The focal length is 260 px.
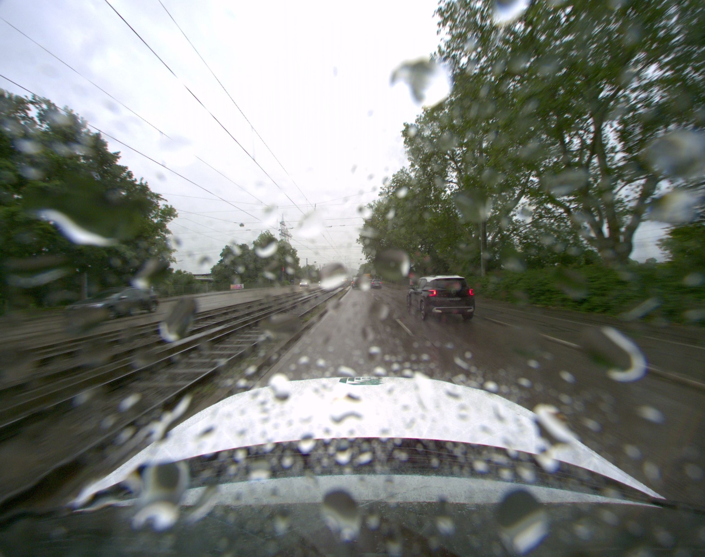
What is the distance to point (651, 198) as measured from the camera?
44.6ft

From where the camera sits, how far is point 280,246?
72.1 meters

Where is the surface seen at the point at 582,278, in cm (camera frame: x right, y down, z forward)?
(876, 5, 1026)

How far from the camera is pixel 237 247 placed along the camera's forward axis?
6390 cm

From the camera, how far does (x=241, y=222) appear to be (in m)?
30.3

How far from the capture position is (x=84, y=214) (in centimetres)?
1928

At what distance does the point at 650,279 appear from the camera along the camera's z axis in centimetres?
839

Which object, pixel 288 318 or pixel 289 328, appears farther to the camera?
pixel 288 318

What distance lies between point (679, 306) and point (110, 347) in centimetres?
1576

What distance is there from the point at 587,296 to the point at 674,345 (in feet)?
17.4

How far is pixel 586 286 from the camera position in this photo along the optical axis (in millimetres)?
10009

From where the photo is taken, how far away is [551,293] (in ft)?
39.8

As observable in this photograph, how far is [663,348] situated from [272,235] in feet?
251

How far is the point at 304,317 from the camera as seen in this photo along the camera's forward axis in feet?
39.0

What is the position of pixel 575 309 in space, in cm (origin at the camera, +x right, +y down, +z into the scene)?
(857, 125, 1038)

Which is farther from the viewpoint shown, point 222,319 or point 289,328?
point 222,319

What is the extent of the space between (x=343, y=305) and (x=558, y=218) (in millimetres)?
17692

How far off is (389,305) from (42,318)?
19367 millimetres

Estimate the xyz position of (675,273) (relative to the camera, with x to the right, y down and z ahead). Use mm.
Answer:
(10074, -118, 8356)

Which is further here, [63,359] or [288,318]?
[288,318]

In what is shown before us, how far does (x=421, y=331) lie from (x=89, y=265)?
26.7 metres

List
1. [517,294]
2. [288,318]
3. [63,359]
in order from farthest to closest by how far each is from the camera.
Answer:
[517,294]
[288,318]
[63,359]

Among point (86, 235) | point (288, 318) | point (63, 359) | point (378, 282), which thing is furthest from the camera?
point (378, 282)
